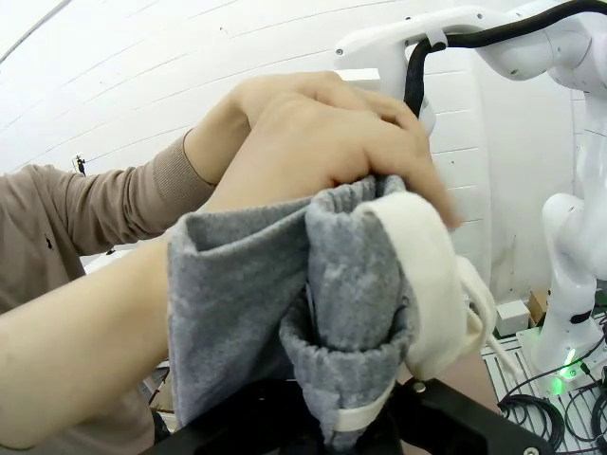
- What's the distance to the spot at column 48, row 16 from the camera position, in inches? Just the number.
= 60.6
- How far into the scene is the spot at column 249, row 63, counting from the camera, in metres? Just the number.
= 1.572
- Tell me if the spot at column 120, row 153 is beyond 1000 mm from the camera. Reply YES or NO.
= YES
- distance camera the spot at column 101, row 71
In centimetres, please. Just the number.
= 166.1
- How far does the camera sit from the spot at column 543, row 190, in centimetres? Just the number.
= 149.4
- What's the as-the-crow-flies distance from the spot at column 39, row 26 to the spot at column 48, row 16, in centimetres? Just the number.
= 9.3
